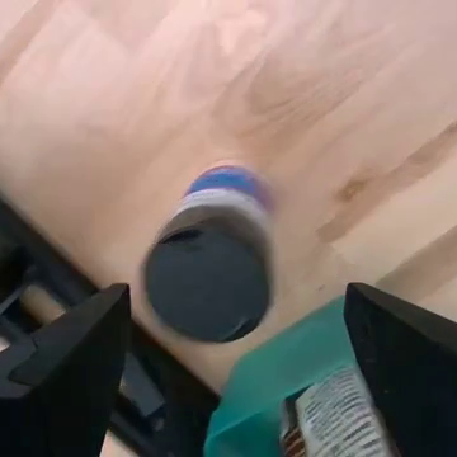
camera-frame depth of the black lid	14 cm
